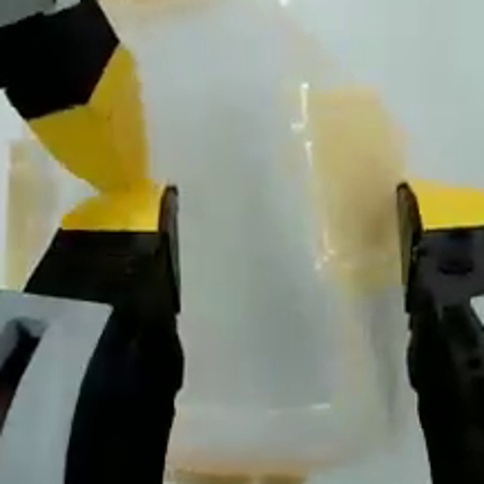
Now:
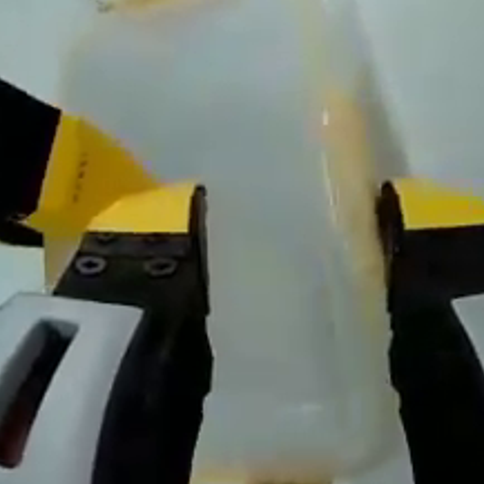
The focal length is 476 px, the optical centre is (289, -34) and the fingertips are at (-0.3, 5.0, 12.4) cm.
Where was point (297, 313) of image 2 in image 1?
[270, 313]
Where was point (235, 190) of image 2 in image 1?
[205, 192]
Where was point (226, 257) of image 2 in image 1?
[197, 258]
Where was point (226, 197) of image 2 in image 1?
[197, 199]
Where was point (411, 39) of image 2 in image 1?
[376, 56]
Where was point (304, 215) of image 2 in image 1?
[276, 218]
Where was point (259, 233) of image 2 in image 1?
[231, 234]
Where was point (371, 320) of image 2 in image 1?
[354, 322]
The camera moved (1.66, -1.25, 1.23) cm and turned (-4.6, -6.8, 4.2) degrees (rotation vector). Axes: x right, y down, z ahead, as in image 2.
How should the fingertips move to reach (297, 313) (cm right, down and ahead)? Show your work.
In image 1: (270, 313)
Lens distortion: too large to triangulate
Depth by eye ≈ 15.7 cm
Right of the camera ≈ 0.3 cm
Down from the camera ≈ 14.2 cm
From the fingertips = (right, down, depth) - fingertips = (0.3, 14.2, 15.7) - (-0.3, 5.0, 12.4) = (0.6, 9.2, 3.3) cm
Between the fingers? no
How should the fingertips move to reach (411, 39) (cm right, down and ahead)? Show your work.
In image 1: (376, 56)
Lens distortion: small
With the camera's turn undone = (376, 56) rotated by (4.6, 6.8, -4.2) degrees = (440, 10)
Shift in x = 440 - 411 = 29 px
Pixels from centre = 440 - 289 = 151 px
Depth = (focal length * move right - pixels from centre * move ahead) / shift = (476 * 1.66 - 151 * 1.23) / 29 = (790.16 - 185.73) / 29 = 604.43 / 29 = 20.8 cm
Right of the camera ≈ 5.5 cm
Down from the camera ≈ 3.3 cm
From the fingertips = (right, down, depth) - fingertips = (5.5, 3.3, 20.8) - (-0.3, 5.0, 12.4) = (5.8, -1.7, 8.4) cm
Between the fingers? no
